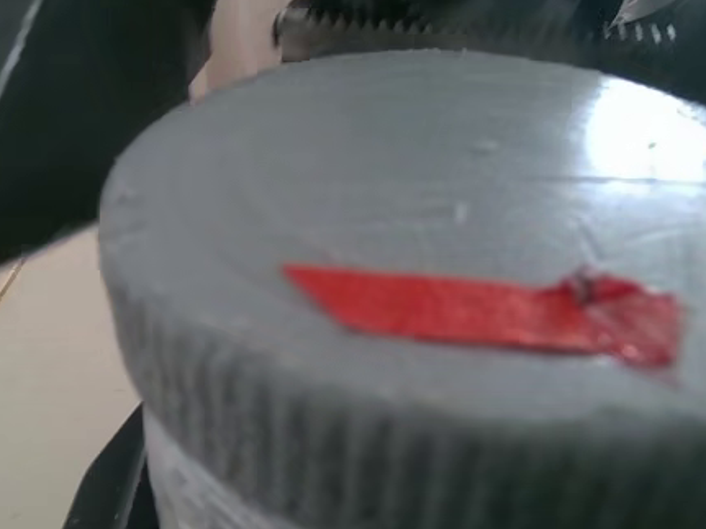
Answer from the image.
Q: Which object lies further away from the lens, pixel [108, 452] or pixel [541, 428]? Format: JSON
A: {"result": "pixel [108, 452]"}
Q: How far away does the lid seen at [475, 380] sit from the point where this was shot? Measure in centimetres. Format: JSON
A: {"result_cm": 4.6}
Q: Report the depth value at pixel [539, 41]. Measure in centimetres. Format: JSON
A: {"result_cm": 8.9}
Q: What's the distance from my viewpoint to pixel [300, 321]? Measure in centimetres. Format: JSON
A: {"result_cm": 4.9}
Q: Let me know the depth of pixel [384, 274]. Measure in centimetres. Format: JSON
A: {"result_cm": 5.2}
